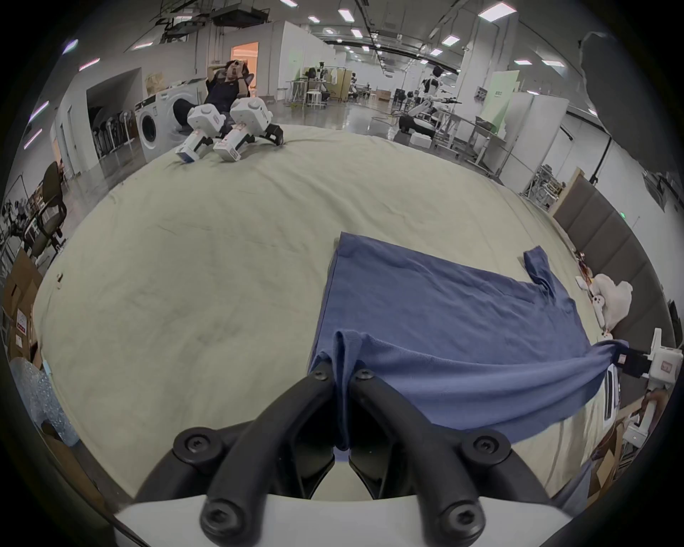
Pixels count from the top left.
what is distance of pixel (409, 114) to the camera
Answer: Approx. 282.0cm.
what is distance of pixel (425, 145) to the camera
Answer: Approx. 258.0cm.
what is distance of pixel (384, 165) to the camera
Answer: Approx. 51.8cm.
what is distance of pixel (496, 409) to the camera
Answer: Approx. 14.9cm.
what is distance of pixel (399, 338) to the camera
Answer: Approx. 20.7cm.
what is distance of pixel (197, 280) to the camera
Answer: Approx. 21.4cm.
